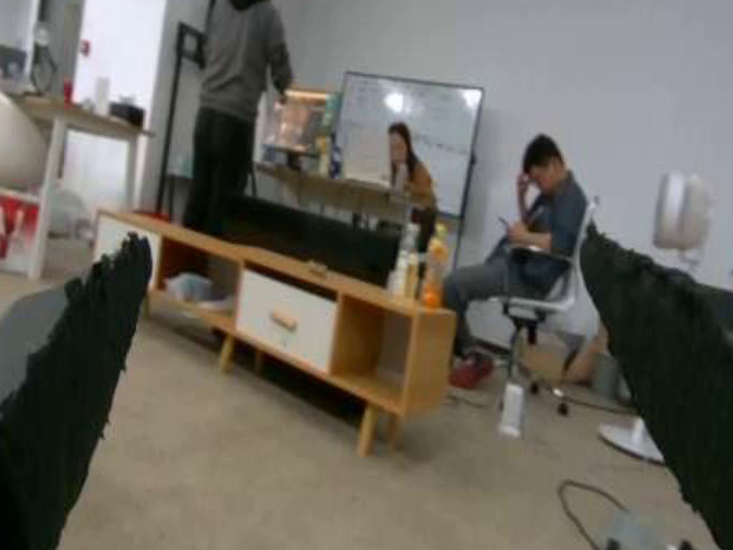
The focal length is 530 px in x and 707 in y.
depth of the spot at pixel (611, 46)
415.2 cm

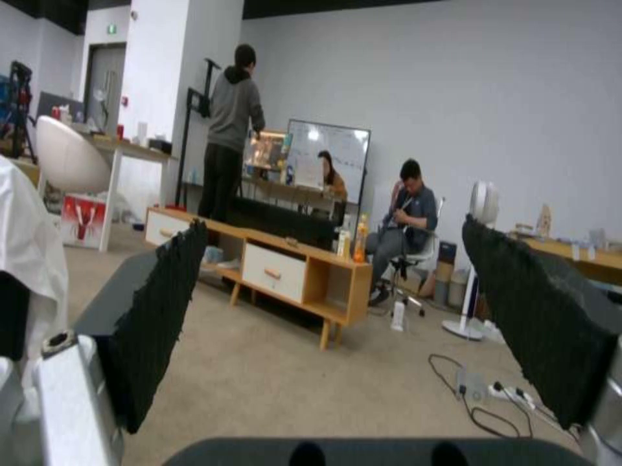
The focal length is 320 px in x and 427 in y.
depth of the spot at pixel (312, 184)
319.3 cm

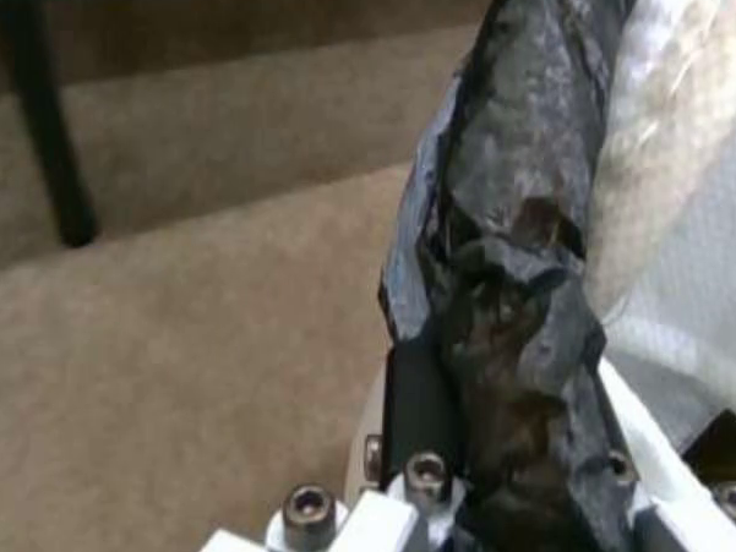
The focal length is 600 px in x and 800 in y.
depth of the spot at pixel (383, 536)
8.0 cm

